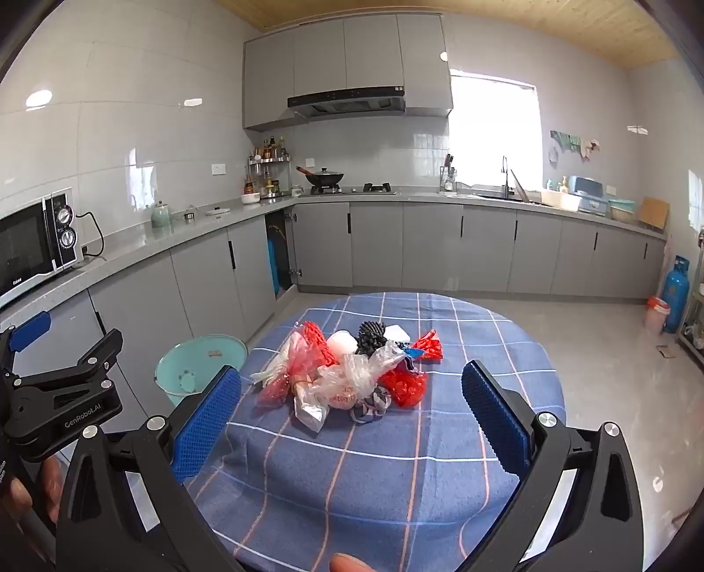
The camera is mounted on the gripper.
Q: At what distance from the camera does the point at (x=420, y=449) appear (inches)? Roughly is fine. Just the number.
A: 12
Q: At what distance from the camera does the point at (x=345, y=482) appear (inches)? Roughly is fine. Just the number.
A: 10
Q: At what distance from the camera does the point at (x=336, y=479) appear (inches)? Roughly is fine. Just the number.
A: 10
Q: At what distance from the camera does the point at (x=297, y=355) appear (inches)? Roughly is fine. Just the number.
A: 15
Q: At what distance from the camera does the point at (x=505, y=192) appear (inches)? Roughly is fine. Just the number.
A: 78
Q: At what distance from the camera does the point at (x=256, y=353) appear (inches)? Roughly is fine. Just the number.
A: 20
